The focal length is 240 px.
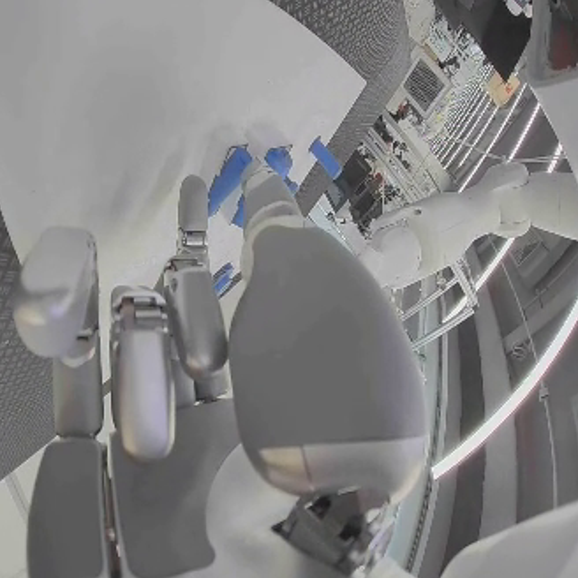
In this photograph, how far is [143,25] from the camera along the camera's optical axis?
0.153ft

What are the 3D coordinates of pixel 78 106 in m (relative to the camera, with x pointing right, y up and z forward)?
(-0.066, 0.048, 0.046)

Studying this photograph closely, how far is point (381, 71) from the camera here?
0.32 metres

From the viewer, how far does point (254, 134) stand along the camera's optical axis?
15.3 centimetres

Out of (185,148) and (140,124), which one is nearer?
(140,124)

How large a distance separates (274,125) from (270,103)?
2.5 centimetres

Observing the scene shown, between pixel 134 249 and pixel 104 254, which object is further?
pixel 134 249

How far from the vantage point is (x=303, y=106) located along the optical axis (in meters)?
0.18

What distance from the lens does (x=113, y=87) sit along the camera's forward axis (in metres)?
0.05

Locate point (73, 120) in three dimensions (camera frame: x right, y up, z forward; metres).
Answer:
(-0.069, 0.045, 0.047)

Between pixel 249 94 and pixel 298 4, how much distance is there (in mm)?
54

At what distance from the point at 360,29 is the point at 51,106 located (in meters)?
0.24

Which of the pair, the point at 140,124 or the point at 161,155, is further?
the point at 161,155

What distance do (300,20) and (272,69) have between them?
0.105ft

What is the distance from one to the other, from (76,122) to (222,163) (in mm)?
103

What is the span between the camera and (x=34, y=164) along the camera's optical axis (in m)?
0.04

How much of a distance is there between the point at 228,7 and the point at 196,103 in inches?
1.55

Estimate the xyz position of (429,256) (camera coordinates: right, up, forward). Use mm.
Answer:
(258, 41, 402)

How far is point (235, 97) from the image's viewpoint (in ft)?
0.36

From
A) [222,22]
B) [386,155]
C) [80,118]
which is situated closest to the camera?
[80,118]

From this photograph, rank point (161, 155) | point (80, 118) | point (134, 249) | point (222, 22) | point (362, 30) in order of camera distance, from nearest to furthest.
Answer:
point (80, 118), point (222, 22), point (161, 155), point (134, 249), point (362, 30)

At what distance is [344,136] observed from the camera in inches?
16.48

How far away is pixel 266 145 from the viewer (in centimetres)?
14.8
